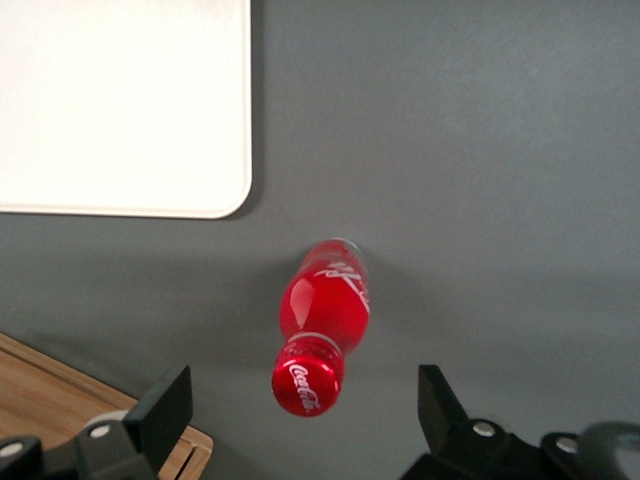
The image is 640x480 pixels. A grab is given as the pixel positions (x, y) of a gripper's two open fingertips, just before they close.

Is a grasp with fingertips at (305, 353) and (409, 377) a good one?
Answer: No

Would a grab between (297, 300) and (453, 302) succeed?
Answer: No

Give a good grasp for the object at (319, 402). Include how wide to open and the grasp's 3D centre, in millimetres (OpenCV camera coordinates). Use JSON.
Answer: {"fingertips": [[260, 341], [365, 362]], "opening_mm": 50, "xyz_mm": [-6, 53, 182]}

